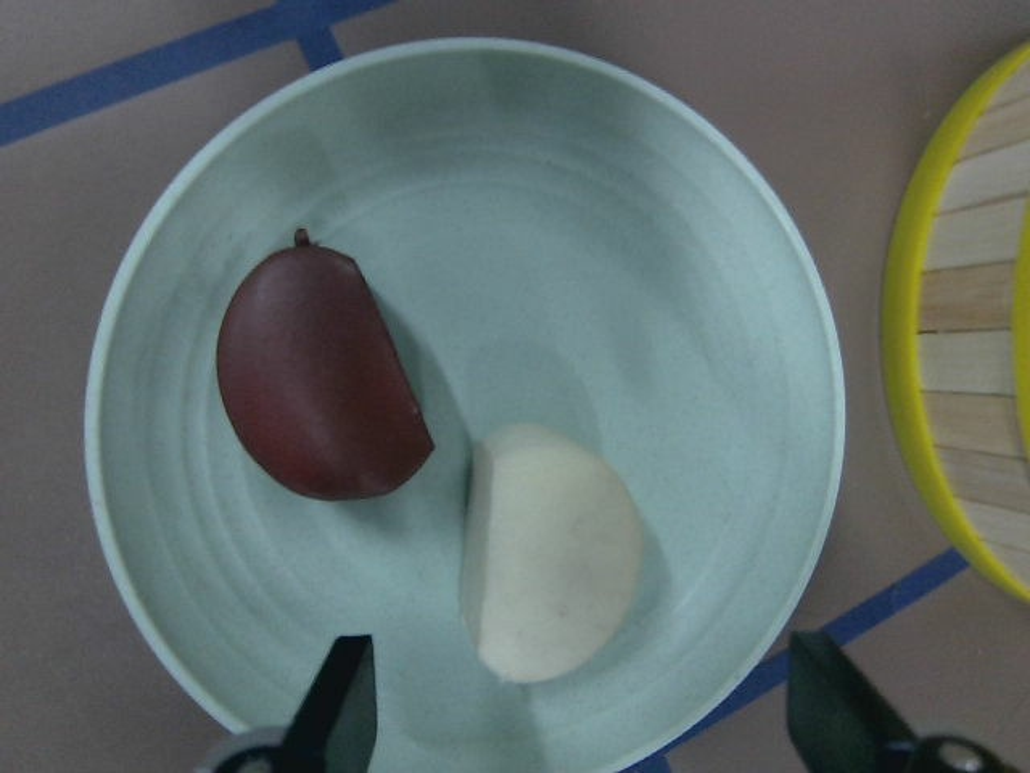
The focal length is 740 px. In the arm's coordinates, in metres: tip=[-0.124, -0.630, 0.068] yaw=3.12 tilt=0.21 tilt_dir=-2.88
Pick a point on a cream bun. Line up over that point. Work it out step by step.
Cream bun: at (549, 556)
Going straight down, the gripper lands at: (550, 617)
Gap right in the picture ≈ 0.000 m
Gap up in the picture ≈ 0.015 m
Picture right, in the arm's axes = (cos(yaw), sin(yaw)) = (cos(3.12), sin(3.12)) = (-1.000, 0.022)
Picture up, in the arm's axes = (-sin(yaw), cos(yaw)) = (-0.022, -1.000)
Move = gap right × picture right + gap up × picture up = 0.000 × (-1.000, 0.022) + 0.015 × (-0.022, -1.000) = (0.000, -0.015) m
New position = tip + move = (-0.124, -0.630) + (0.000, -0.015) = (-0.124, -0.645) m
Distance to move = √(0.000² + (-0.015)²) = 0.015 m
Lined up before moving (within 0.02 m)? 0.015 < 0.02, so yes
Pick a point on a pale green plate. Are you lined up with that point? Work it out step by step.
Pale green plate: at (644, 243)
Going straight down, the gripper lands at: (550, 617)
Gap right in the picture ≈ 0.037 m
Gap up in the picture ≈ 0.097 m
Picture right, in the arm's axes = (cos(yaw), sin(yaw)) = (cos(3.12), sin(3.12)) = (-1.000, 0.022)
Picture up, in the arm's axes = (-sin(yaw), cos(yaw)) = (-0.022, -1.000)
Move = gap right × picture right + gap up × picture up = 0.037 × (-1.000, 0.022) + 0.097 × (-0.022, -1.000) = (-0.039, -0.096) m
New position = tip + move = (-0.124, -0.630) + (-0.039, -0.096) = (-0.163, -0.726) m
Distance to move = √((-0.039)² + (-0.096)²) = 0.104 m
Lined up (within 0.02 m)? 0.104 ≥ 0.02, so no
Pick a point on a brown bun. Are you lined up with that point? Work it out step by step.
Brown bun: at (314, 387)
Going straight down, the gripper lands at: (550, 617)
Gap right in the picture ≈ -0.055 m
Gap up in the picture ≈ 0.058 m
Picture right, in the arm's axes = (cos(yaw), sin(yaw)) = (cos(3.12), sin(3.12)) = (-1.000, 0.022)
Picture up, in the arm's axes = (-sin(yaw), cos(yaw)) = (-0.022, -1.000)
Move = gap right × picture right + gap up × picture up = -0.055 × (-1.000, 0.022) + 0.058 × (-0.022, -1.000) = (0.054, -0.059) m
New position = tip + move = (-0.124, -0.630) + (0.054, -0.059) = (-0.070, -0.689) m
Distance to move = √(0.054² + (-0.059)²) = 0.080 m
Lined up (within 0.02 m)? 0.080 ≥ 0.02, so no
